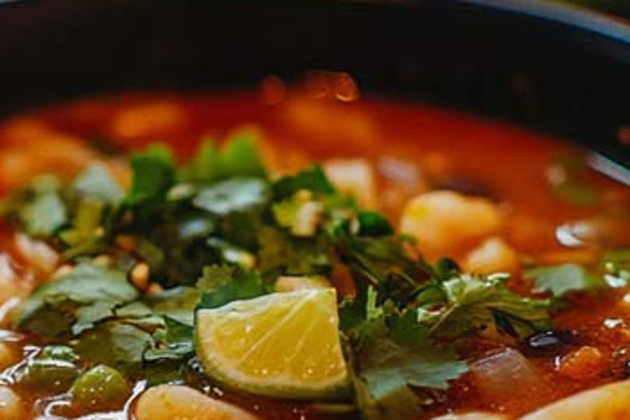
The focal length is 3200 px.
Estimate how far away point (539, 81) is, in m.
0.508
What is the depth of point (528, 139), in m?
0.513
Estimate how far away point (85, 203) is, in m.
0.492
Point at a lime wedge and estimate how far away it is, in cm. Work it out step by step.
Position in the image: (277, 345)
Endpoints: (198, 338), (343, 352)
Span in the image = √((343 - 198)² + (352 - 338)²) = 146 px
Actual span ≈ 2.0 cm
Depth = focal length · actual span / span in the image = 3200 · 2.0 / 146 = 43.8 cm
